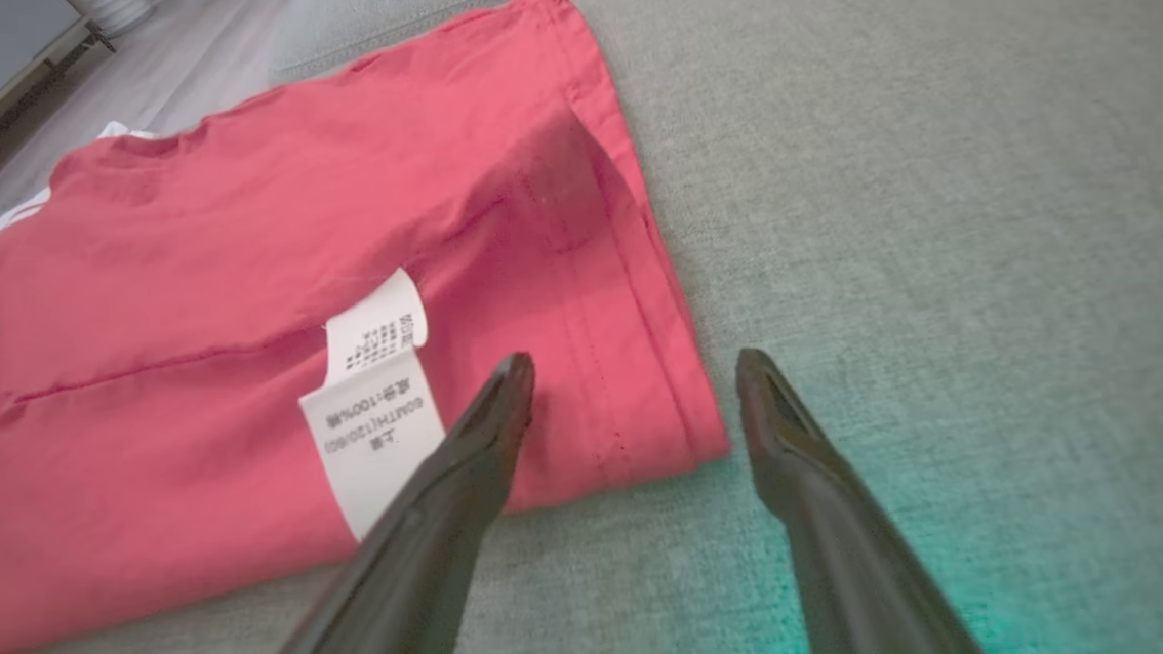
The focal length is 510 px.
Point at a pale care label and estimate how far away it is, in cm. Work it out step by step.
Location: (372, 414)
Edge pixels: (306, 417), (432, 396)
Size in pixels = √((432 − 306)² + (417 − 396)²) = 128 px
Real size ≈ 2.6 cm
Depth = focal length × real size ÷ size in pixels = 510 × 2.6 ÷ 128 = 10.4 cm
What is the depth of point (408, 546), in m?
0.066
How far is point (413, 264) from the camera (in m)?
0.127
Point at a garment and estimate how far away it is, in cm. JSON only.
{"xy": [441, 165], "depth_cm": 17.3}
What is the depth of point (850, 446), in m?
0.100
